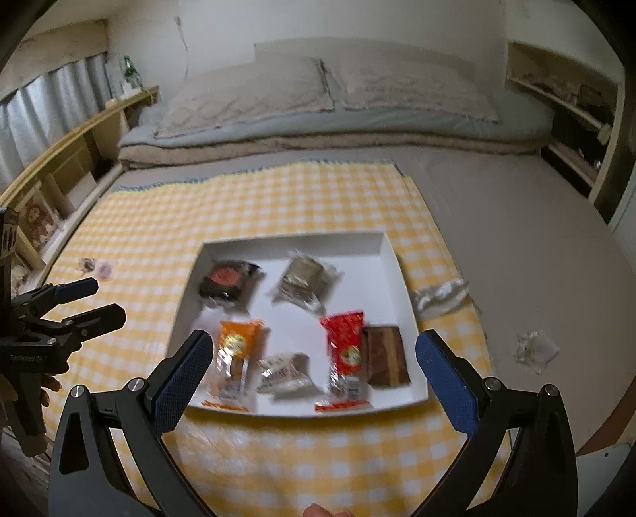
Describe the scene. A white tray of individually wrapped snacks sits on a yellow and white checked cloth spread over a bed. Pillows lie at the far end, with shelves on both sides of the bed. Black gripper jaws are in the foreground, and another black gripper shows at the left.
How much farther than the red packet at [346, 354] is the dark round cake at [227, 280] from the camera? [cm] About 8.3 centimetres
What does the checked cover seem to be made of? Woven fabric
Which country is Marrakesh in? Morocco
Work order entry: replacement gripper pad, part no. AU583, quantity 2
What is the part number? AU583
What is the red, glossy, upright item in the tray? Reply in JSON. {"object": "wrapped snack packet"}
